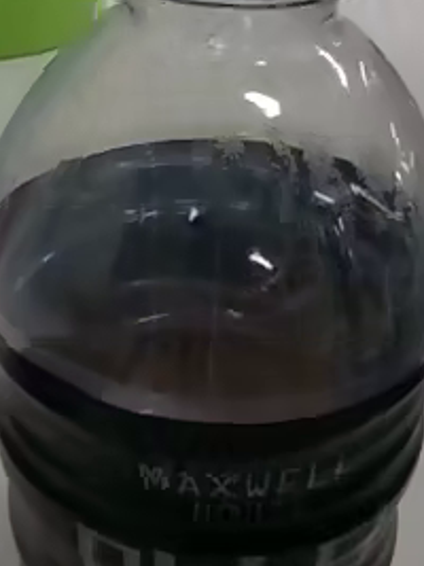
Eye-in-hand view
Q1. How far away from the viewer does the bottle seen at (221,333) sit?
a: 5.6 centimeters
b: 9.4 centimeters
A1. b

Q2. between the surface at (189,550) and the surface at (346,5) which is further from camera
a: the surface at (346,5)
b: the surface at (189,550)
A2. a

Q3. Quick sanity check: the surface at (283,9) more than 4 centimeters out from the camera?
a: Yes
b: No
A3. a

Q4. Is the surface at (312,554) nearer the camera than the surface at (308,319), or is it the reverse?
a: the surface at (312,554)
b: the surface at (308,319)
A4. b

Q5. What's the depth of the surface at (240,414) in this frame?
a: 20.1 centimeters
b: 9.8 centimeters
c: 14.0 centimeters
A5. b

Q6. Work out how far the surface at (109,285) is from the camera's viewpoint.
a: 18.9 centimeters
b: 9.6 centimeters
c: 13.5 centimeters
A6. b

